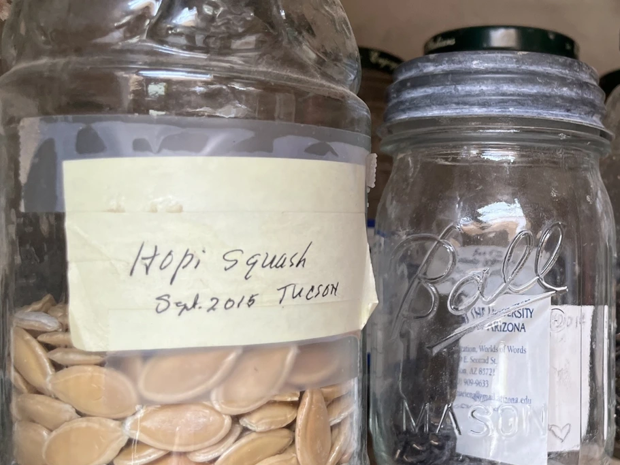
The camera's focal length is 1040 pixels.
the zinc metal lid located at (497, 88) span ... 7.1cm
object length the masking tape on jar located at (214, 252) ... 8.2cm
